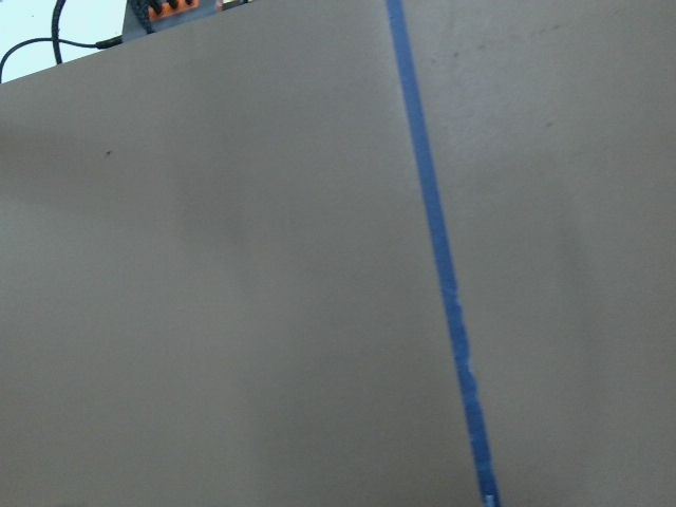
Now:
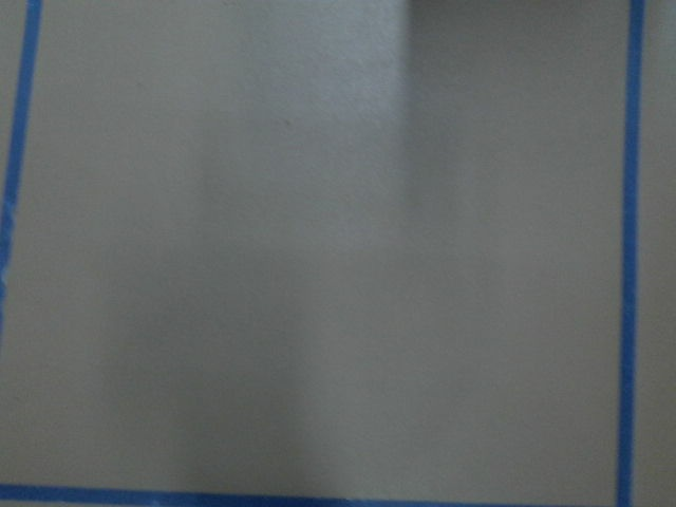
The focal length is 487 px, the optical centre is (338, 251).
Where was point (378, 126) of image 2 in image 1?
out of view
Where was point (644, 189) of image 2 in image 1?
out of view
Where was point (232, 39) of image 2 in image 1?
out of view
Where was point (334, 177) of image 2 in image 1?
out of view
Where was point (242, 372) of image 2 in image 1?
out of view
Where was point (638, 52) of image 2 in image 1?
out of view
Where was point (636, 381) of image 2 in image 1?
out of view
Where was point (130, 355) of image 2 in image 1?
out of view
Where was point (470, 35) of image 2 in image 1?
out of view
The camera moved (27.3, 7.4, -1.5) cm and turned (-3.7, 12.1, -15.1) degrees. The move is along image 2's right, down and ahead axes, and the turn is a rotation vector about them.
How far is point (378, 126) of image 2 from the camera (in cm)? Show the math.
Same point in image 1: out of view, so can't triangulate
Depth ≈ 32.2 cm
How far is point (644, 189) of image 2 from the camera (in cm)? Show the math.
Same point in image 1: out of view, so can't triangulate
Depth ≈ 32.5 cm
